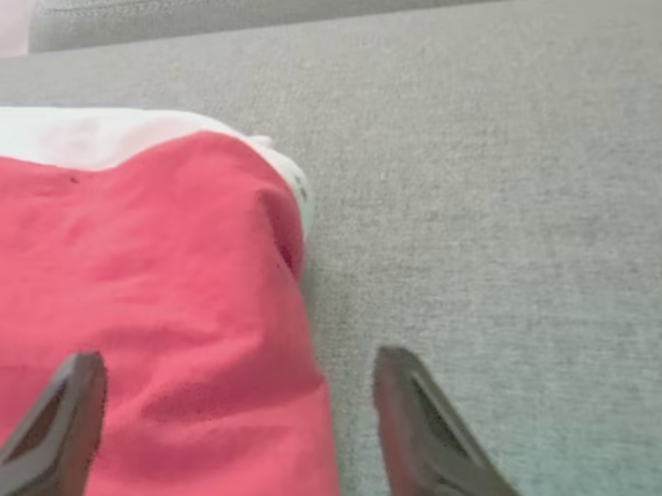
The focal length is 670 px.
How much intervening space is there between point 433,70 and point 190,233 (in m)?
0.15

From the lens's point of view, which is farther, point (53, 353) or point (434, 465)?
point (53, 353)

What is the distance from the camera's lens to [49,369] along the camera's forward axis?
119mm

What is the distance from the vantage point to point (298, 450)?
117mm

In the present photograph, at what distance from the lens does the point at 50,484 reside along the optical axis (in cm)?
7.6

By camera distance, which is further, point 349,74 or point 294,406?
point 349,74

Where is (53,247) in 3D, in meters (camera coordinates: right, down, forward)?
(-0.063, -0.001, 0.145)

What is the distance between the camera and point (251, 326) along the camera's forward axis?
0.412 ft

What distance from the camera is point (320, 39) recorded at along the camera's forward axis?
30.4 cm

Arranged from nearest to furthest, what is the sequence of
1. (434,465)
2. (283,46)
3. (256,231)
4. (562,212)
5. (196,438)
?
(434,465) < (196,438) < (256,231) < (562,212) < (283,46)

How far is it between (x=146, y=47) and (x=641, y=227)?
0.813 ft

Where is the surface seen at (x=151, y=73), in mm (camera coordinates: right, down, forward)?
(-81, -78, 300)

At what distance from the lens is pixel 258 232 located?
0.449 feet

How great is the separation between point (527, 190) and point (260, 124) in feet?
0.32

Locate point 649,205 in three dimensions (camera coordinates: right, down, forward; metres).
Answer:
(0.079, -0.010, 0.181)

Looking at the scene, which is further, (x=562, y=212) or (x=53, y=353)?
(x=562, y=212)

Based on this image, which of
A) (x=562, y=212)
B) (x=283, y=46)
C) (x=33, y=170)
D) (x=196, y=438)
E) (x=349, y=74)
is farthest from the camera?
(x=283, y=46)

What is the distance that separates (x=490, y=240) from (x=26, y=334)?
11.4 centimetres

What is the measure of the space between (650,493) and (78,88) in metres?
0.27

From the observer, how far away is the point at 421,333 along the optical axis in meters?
0.16

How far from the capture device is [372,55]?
11.00 inches

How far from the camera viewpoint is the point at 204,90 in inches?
10.78

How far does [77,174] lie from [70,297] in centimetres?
4.1
